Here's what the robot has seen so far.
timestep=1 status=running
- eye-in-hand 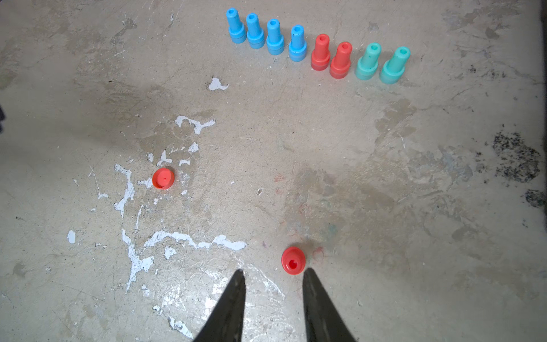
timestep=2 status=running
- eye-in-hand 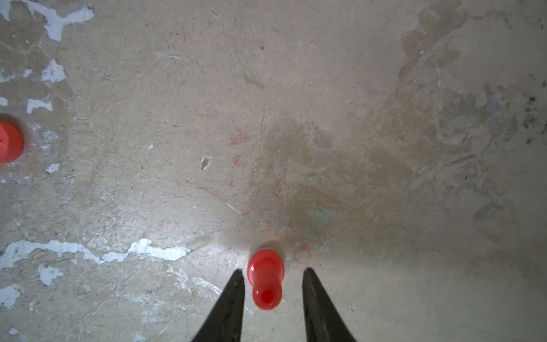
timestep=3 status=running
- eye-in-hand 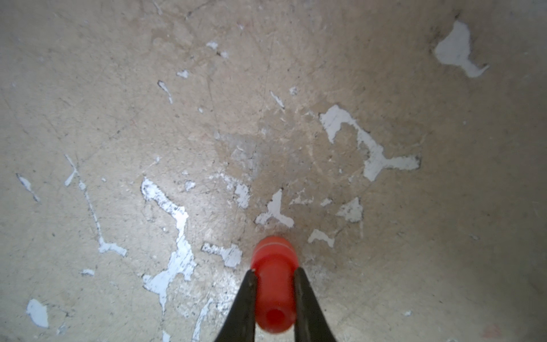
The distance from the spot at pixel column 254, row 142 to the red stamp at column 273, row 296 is 2.7 inches.
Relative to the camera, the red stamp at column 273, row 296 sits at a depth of 3.0 inches.
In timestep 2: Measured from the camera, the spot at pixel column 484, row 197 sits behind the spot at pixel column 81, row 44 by 1.1 inches.
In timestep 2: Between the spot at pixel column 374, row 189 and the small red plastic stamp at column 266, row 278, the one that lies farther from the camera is the spot at pixel column 374, row 189.
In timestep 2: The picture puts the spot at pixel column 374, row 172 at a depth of 5.8 inches.
